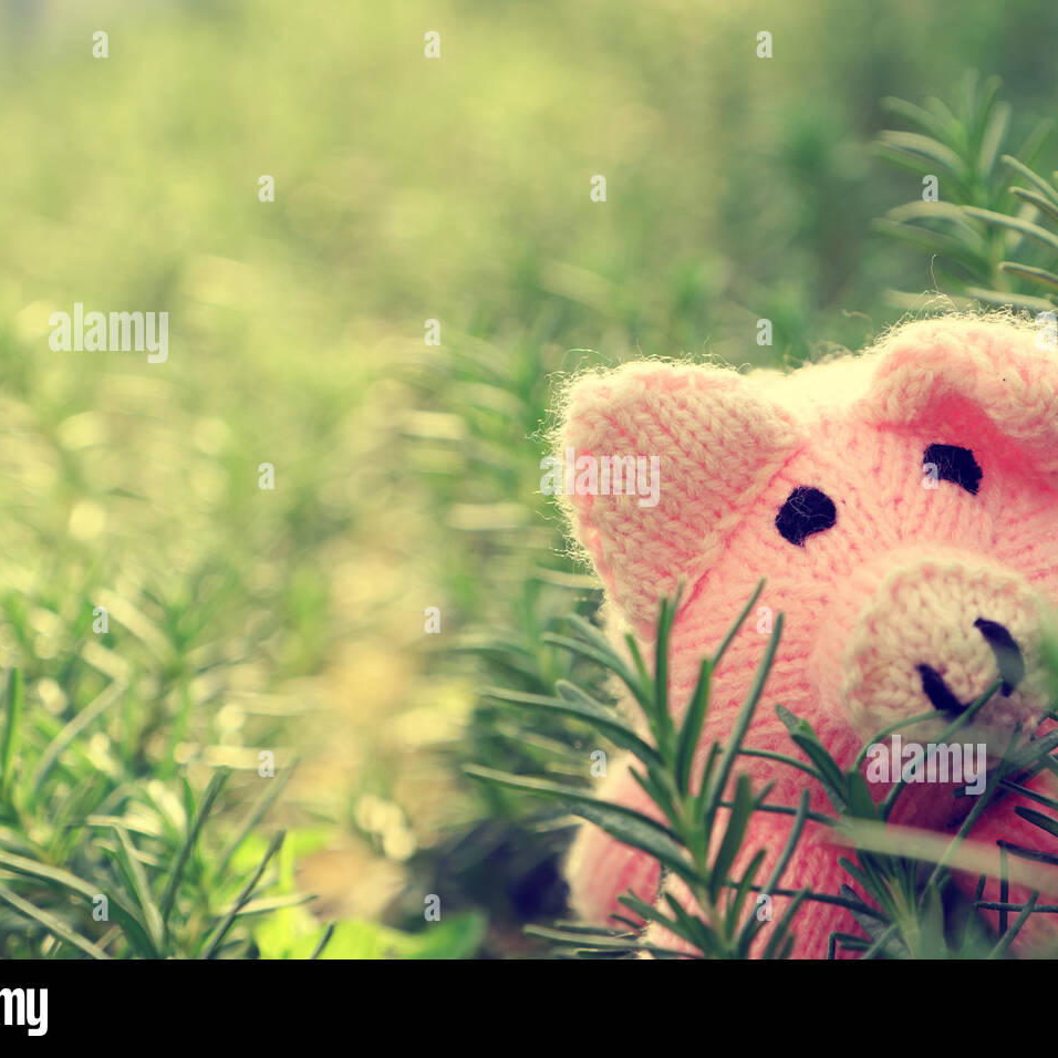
Operator: Between the knitted pig toy and the point at column 27, row 781, which is nearer the lens? Answer in a sentence.
Robot: The knitted pig toy is nearer.
Operator: What's the z-distance of the point at column 1036, row 459 from the camera? I need it in cm. Tell me briefly.
Robot: 19.0 centimeters, roughly.
Operator: Taking 9 centimeters as the threshold, is the point at column 804, row 522 beyond it from the camera? Answer yes or no.
Robot: Yes
Operator: What distance is the point at column 827, row 562 from the camera at? I need it in cm. Tell me briefly.
Robot: 18.8 centimeters or so.
Operator: Taking depth into account, what's the distance between the knitted pig toy at column 849, row 563 and the point at column 1036, row 459? I need it in cm. Tell me briefly.
Robot: Just about 3.5 centimeters.
